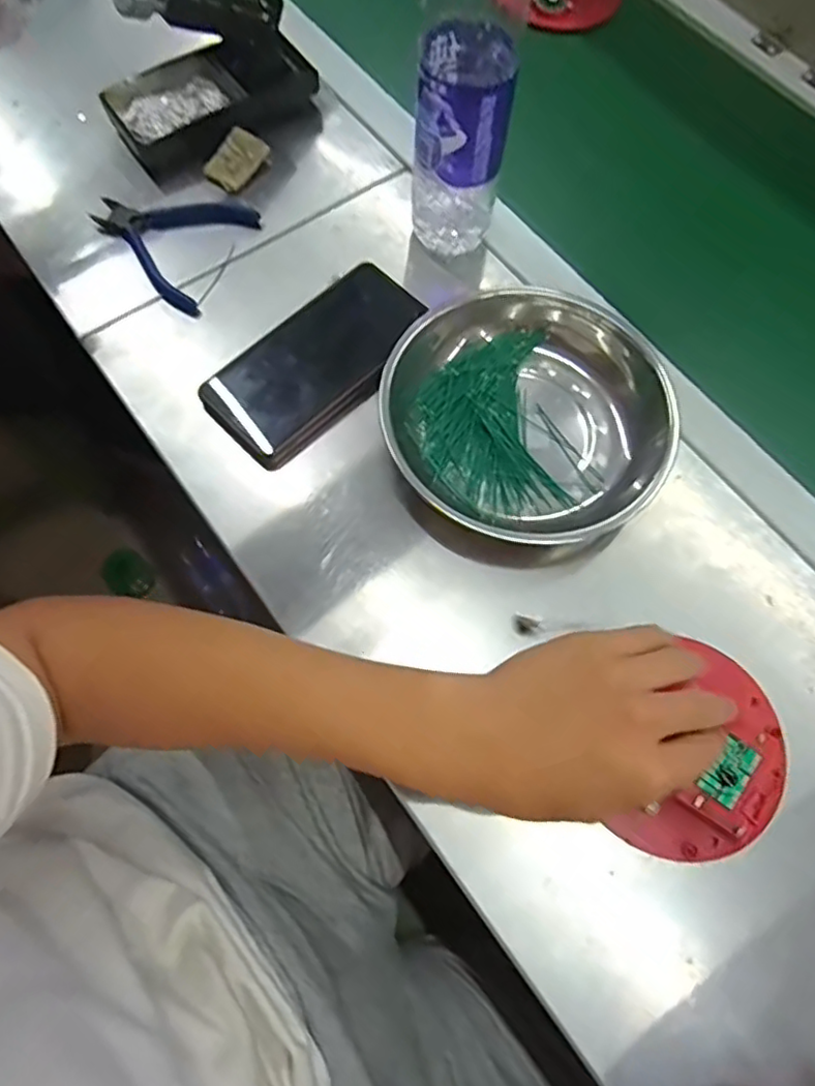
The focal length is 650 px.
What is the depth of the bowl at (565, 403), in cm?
42.3
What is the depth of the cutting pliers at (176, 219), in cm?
50.2
